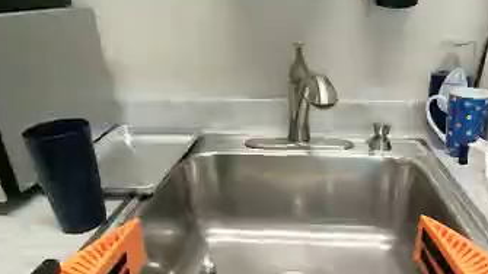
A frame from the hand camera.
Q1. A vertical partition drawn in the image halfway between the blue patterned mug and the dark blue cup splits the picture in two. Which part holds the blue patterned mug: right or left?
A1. right

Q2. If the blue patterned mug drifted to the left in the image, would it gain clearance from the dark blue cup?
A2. no

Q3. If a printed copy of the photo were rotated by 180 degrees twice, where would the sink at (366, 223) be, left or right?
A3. right

